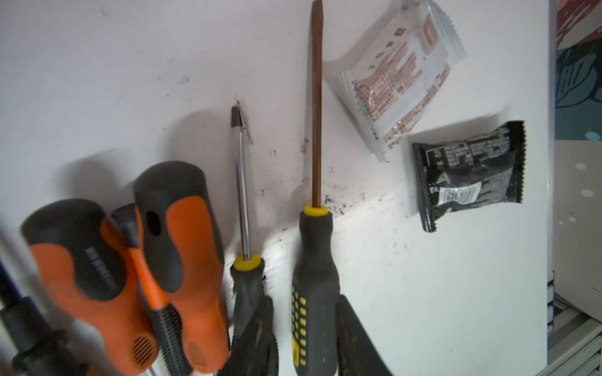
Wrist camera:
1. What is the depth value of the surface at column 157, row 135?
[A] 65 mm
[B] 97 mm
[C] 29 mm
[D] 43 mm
[B] 97 mm
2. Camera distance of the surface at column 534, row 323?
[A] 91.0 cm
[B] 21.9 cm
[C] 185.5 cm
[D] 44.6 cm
[B] 21.9 cm
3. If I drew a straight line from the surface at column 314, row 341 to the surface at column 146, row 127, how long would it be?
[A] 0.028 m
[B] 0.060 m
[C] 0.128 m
[C] 0.128 m
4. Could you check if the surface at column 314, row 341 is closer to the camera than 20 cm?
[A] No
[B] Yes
[B] Yes
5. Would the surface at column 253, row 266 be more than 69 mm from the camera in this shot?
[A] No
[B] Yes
[B] Yes
